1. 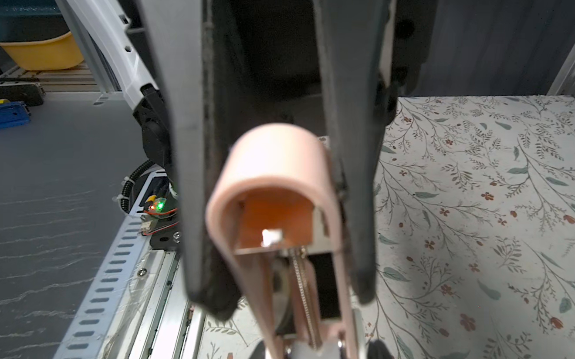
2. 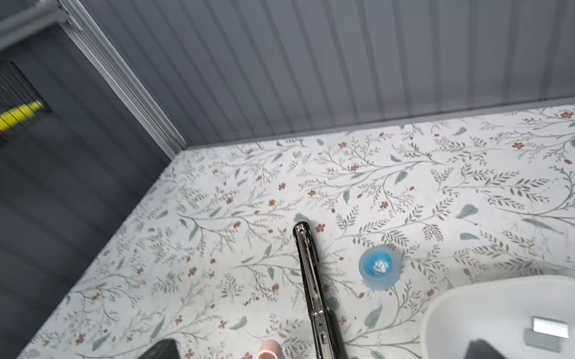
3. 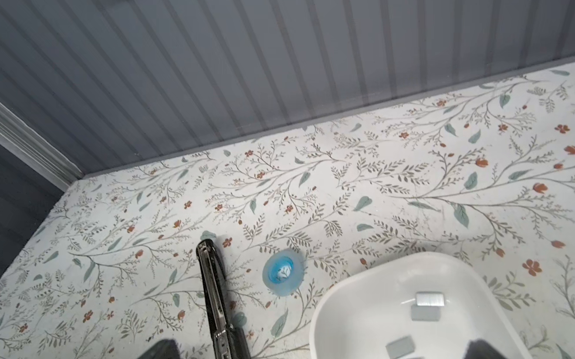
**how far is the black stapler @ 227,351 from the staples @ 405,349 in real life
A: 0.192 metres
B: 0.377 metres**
A: 0.192 metres

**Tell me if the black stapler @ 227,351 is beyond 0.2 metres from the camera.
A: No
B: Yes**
B: Yes

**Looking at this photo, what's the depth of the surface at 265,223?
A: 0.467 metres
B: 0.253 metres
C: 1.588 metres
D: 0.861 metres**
A: 0.467 metres

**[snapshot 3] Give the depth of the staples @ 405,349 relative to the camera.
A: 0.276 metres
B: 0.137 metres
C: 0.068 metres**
A: 0.276 metres

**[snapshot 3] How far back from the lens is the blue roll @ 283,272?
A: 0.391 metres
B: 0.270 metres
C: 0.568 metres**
A: 0.391 metres

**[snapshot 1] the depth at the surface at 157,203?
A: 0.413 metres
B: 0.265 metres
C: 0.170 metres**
A: 0.413 metres

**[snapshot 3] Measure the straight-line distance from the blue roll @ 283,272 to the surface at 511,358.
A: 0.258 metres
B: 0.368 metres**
A: 0.258 metres

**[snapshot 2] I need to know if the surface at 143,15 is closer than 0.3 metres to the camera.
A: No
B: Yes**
A: No

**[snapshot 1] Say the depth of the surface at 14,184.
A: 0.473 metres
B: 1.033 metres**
A: 0.473 metres

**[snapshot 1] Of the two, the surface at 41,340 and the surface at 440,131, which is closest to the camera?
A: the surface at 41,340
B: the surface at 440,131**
A: the surface at 41,340

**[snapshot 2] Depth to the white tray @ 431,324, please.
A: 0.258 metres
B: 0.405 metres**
A: 0.258 metres

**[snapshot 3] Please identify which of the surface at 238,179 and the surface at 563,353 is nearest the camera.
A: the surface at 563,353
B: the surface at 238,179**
A: the surface at 563,353

